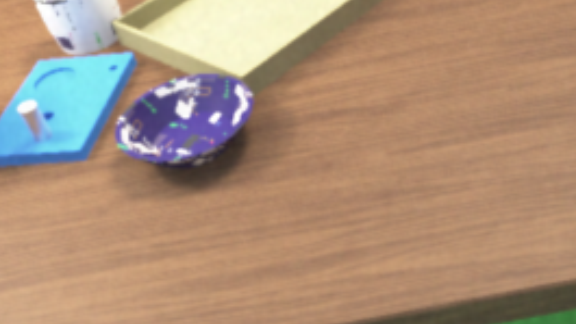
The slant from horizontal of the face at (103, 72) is 1°.
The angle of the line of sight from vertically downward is 51°.
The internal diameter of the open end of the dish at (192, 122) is 4.1 inches.
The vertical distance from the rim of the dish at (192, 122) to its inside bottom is 0.9 inches.
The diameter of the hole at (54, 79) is 1.6 inches.
